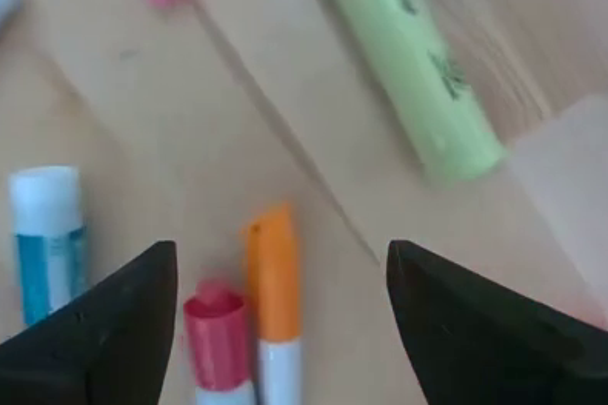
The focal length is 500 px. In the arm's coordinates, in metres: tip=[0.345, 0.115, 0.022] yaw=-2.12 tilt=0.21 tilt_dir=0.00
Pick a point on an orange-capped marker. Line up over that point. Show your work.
Orange-capped marker: pixel (271, 240)
Going straight down, the gripper lands at: (284, 222)
Gap right in the image: about -0.003 m
Gap up in the image: about -0.005 m
Image right, in the arm's axes = (cos(yaw), sin(yaw)) = (cos(-2.12), sin(-2.12)) = (-0.522, -0.853)
Image up, in the arm's axes = (-sin(yaw), cos(yaw)) = (0.853, -0.522)
Move = gap right * image right + gap up * image up = -0.003 * (-0.522, -0.853) + (-0.005) * (0.853, -0.522) = (-0.003, 0.005) m
New position = tip + move = (0.345, 0.115) + (-0.003, 0.005) = (0.342, 0.120) m
Distance to move = sqrt((-0.003)^2 + 0.005^2) = 0.006 m
Lined up before moving (within 0.02 m)? 0.006 < 0.02, so yes
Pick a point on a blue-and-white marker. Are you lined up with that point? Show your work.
Blue-and-white marker: pixel (45, 193)
Going straight down, the gripper lands at: (284, 222)
Gap right in the image: about -0.063 m
Gap up in the image: about 0.009 m
Image right, in the arm's axes = (cos(yaw), sin(yaw)) = (cos(-2.12), sin(-2.12)) = (-0.522, -0.853)
Image up, in the arm's axes = (-sin(yaw), cos(yaw)) = (0.853, -0.522)
Move = gap right * image right + gap up * image up = -0.063 * (-0.522, -0.853) + 0.009 * (0.853, -0.522) = (0.041, 0.049) m
New position = tip + move = (0.345, 0.115) + (0.041, 0.049) = (0.386, 0.164) m
Distance to move = sqrt(0.041^2 + 0.049^2) = 0.064 m
Lined up (within 0.02 m)? 0.064 >= 0.02, so no
